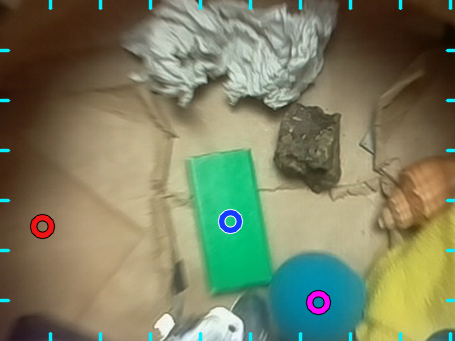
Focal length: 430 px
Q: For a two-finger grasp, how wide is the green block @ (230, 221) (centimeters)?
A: 3.1
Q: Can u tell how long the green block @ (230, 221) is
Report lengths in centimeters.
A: 6.4
